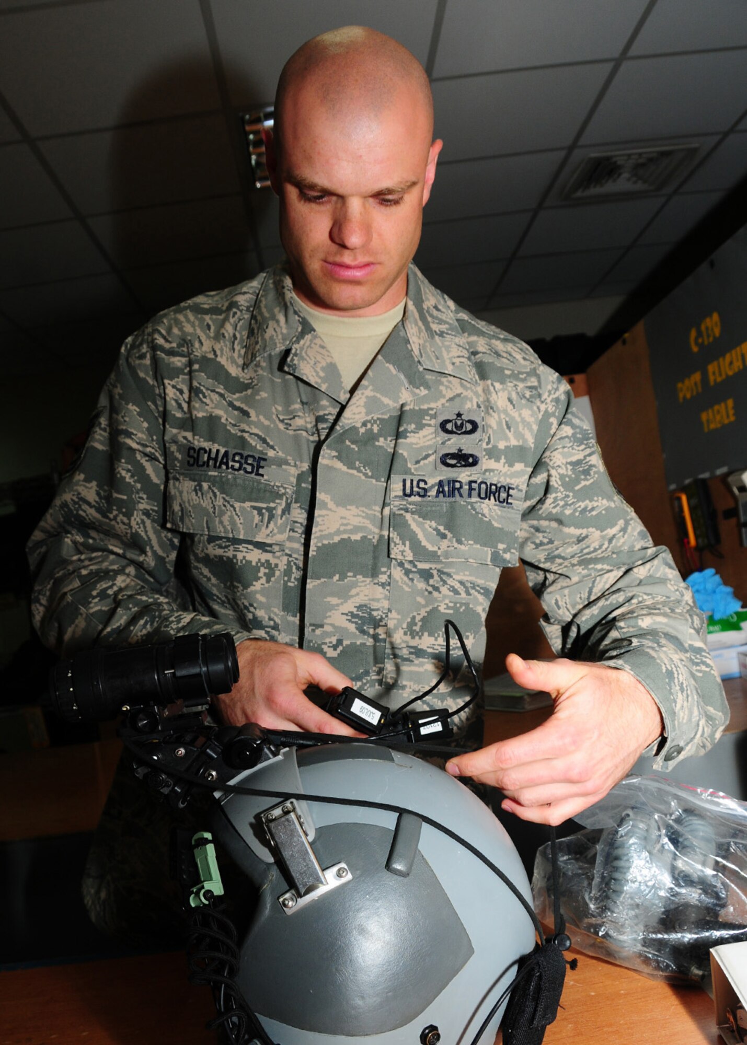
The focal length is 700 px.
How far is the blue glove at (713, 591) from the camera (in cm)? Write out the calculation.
Edges: (697, 571), (726, 617)
Real size ≈ 16.1 cm
Apparent size = √((726 − 697)² + (617 − 571)²) = 54 px
Distance = focal length × real size ÷ apparent size = 700 × 16.1 ÷ 54 = 208.7 cm
